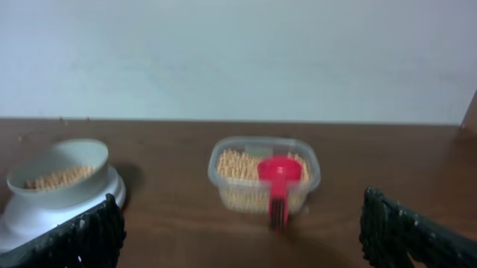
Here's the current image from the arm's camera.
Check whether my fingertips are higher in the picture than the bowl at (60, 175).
no
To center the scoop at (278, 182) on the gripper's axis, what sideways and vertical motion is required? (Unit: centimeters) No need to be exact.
right by 5 centimeters, down by 12 centimeters
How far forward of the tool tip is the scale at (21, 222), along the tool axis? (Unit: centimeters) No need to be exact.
approx. 16 centimeters
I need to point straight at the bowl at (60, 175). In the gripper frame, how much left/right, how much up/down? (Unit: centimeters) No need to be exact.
left by 27 centimeters, down by 14 centimeters
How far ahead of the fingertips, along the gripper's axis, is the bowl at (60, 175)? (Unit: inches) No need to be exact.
approx. 9 inches
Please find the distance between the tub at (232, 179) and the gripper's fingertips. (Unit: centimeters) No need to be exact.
approx. 23 centimeters
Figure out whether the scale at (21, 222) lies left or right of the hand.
left
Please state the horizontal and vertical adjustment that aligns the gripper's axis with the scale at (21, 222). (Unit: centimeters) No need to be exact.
left by 27 centimeters, down by 16 centimeters
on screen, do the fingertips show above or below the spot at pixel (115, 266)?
above
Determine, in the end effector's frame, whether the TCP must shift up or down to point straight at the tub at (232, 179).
down
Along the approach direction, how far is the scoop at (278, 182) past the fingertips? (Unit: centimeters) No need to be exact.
approx. 19 centimeters
